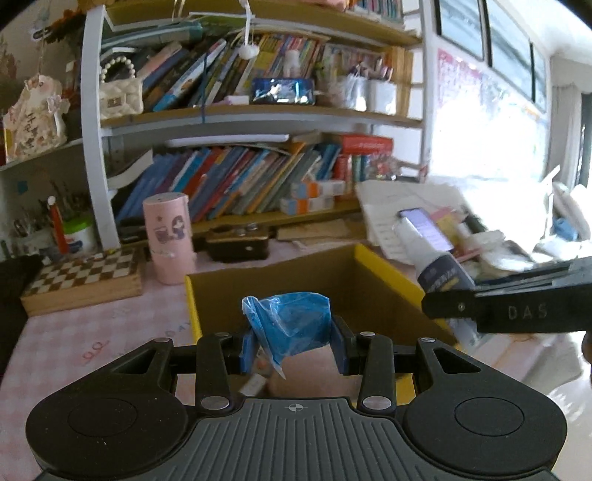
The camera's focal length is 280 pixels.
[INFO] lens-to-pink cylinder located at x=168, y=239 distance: 44.9 centimetres
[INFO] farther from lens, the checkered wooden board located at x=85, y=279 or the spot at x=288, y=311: the checkered wooden board located at x=85, y=279
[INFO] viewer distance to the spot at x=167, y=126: 57.6 centimetres
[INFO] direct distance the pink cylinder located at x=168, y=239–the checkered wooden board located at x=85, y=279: 19.0 centimetres
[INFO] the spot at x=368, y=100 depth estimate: 65.3 centimetres
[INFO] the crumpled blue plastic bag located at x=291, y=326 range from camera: 12.4 centimetres
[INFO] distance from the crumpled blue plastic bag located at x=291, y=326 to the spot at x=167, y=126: 65.4 centimetres
